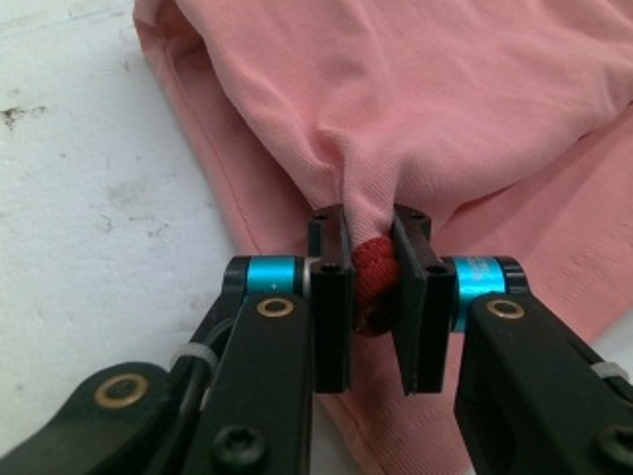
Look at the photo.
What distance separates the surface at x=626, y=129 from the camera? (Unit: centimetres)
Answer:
~17.1 centimetres
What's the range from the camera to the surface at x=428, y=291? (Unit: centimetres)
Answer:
~7.6 centimetres
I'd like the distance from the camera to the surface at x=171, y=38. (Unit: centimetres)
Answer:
~16.0 centimetres
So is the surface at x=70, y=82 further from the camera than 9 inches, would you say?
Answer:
no
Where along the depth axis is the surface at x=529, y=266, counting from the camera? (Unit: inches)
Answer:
~4.8 inches
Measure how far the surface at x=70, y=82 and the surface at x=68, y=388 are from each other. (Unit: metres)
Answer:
~0.107 metres
